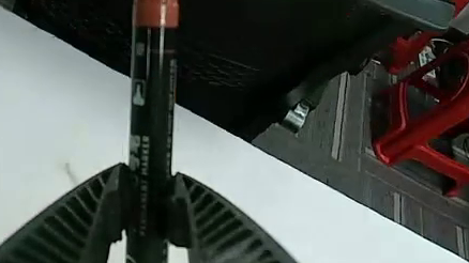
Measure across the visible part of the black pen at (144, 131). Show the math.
True size ≈ 1.2 cm
Edges: (129, 131), (172, 133)
Size in pixels = √((172 − 129)² + (133 − 131)²) = 43 px
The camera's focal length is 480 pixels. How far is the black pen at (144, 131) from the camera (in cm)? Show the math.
Depth = focal length × true size / size in pixels = 480 × 1.2 / 43 = 13.4 cm
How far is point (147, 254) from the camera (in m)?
0.139
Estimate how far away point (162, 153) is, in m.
0.138
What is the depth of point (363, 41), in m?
0.568
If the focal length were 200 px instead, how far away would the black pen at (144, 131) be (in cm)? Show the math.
Depth = focal length × true size / size in pixels = 200 × 1.2 / 43 = 5.6 cm
